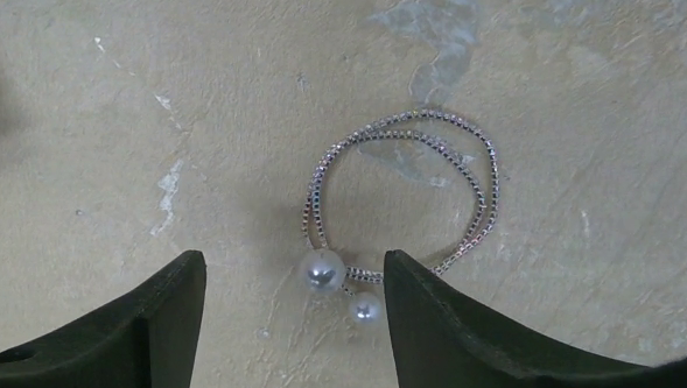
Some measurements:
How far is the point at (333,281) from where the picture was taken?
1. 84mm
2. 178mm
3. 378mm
2

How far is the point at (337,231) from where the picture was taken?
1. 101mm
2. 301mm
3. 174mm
3

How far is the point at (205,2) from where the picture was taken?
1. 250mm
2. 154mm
2

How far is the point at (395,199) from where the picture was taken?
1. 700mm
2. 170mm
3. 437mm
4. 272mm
2

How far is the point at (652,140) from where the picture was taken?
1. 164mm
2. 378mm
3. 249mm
1

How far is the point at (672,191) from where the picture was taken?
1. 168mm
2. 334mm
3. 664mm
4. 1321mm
1

